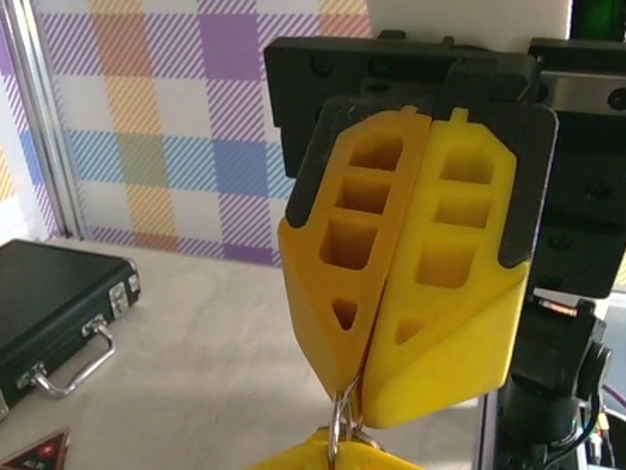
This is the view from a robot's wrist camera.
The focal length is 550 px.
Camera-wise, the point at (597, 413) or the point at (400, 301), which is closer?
point at (400, 301)

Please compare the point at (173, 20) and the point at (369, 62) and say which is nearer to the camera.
point at (369, 62)

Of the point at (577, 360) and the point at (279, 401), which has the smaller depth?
point at (577, 360)

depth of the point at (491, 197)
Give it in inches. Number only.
4.2

